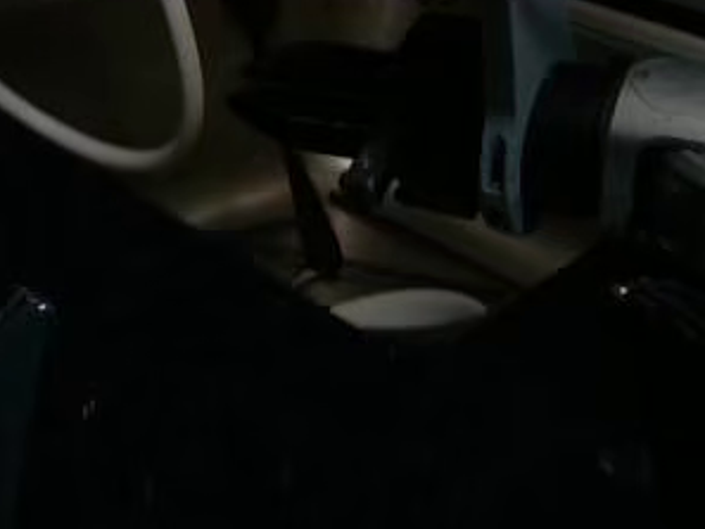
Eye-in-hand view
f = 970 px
Question: Camera distance of the spot at pixel <511, 107> in inches?
Answer: 11.2

Question: Find the depth of the spot at pixel <3, 373>. [inches]
Answer: 3.5

Question: Find out if the spot at pixel <511, 207> is farther than 20 inches from the camera
Answer: nope

